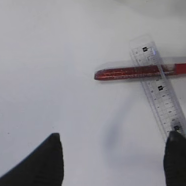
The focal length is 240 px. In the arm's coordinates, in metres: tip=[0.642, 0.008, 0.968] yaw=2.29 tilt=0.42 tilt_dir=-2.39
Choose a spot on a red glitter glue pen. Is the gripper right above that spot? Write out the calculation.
Red glitter glue pen: pixel (148, 70)
Spot straight below the gripper: (111, 107)
Offset right in the picture ≈ 0.044 m
Offset up in the picture ≈ 0.045 m
Picture right, in the arm's axes = (cos(yaw), sin(yaw)) = (cos(2.29), sin(2.29)) = (-0.659, 0.752)
Picture up, in the arm's axes = (-sin(yaw), cos(yaw)) = (-0.752, -0.659)
Move = offset right × picture right + offset up × picture up = 0.044 × (-0.659, 0.752) + 0.045 × (-0.752, -0.659) = (-0.063, 0.003) m
New position = tip + move = (0.642, 0.008) + (-0.063, 0.003) = (0.579, 0.011) m
Distance to move = √((-0.063)² + 0.003²) = 0.063 m
Lined up (within 0.02 m)? 0.063 ≥ 0.02, so no
